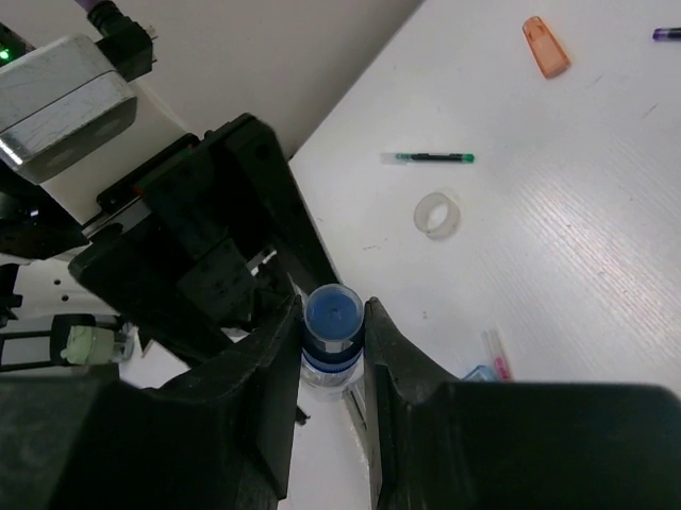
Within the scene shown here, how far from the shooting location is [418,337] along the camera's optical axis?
0.481 meters

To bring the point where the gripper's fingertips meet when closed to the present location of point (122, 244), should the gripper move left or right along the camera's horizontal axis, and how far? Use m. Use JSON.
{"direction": "left", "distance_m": 0.079}

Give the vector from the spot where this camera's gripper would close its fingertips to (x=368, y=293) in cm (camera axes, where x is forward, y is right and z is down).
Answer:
(39.9, 3.0, 3.6)

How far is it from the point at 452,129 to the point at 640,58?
19.8 cm

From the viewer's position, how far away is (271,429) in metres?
0.088

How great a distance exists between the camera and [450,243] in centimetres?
48.4

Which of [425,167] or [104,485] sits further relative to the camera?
[425,167]

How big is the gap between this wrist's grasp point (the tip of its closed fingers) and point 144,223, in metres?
0.085

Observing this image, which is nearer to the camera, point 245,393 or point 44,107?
point 245,393

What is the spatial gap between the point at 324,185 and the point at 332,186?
0.069 ft

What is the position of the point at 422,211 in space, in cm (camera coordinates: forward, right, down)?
(52.1, 9.1, -5.0)

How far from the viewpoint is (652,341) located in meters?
0.337

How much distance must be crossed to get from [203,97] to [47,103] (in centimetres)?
58.7

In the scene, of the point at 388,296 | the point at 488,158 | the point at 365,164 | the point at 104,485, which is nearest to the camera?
the point at 104,485

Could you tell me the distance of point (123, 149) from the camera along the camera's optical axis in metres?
0.165

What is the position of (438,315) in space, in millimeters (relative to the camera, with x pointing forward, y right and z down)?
(471, 100, 71)

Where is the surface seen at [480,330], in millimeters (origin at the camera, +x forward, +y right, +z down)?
(435, 136, 82)

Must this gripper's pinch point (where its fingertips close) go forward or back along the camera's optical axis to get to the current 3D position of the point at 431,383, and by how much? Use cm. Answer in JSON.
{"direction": "back", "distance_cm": 7.5}

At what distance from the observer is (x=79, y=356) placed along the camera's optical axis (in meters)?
0.876

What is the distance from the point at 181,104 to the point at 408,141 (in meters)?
0.360

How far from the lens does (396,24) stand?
0.673 m

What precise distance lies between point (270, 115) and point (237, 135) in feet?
1.899

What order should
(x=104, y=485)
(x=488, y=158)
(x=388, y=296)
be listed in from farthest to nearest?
(x=388, y=296) > (x=488, y=158) > (x=104, y=485)

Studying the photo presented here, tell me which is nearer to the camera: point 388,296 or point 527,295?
point 527,295

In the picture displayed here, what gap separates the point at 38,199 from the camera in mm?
226

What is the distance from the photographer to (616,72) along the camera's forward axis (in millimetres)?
407

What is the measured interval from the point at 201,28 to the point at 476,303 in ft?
1.707
